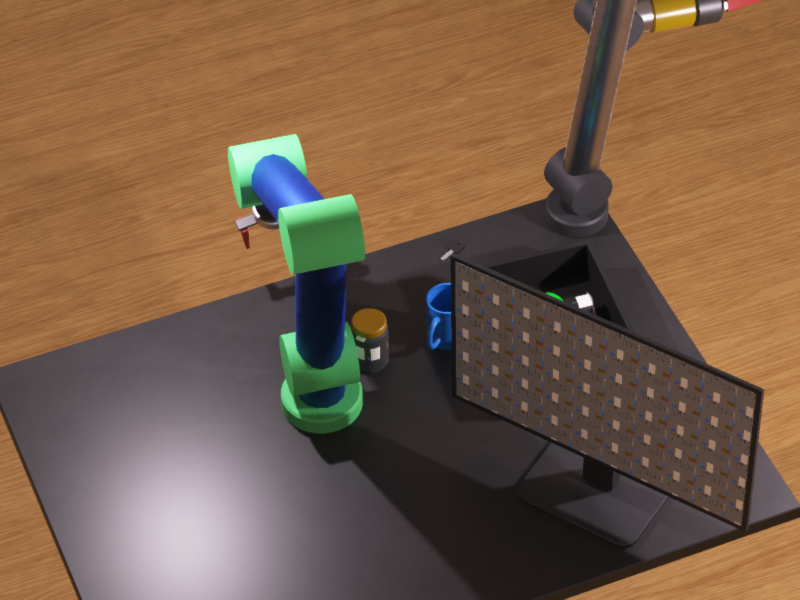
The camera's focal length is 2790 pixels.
the spot at pixel (607, 586) observed depth:
5.51 metres
camera range to the monitor @ (602, 409):
4.40 metres
distance camera to the jar @ (370, 339):
4.68 metres
depth of the spot at pixel (429, 588):
4.43 metres
distance from camera to the spot at pixel (567, 446):
4.51 metres
range to the spot at pixel (258, 178):
4.51 metres
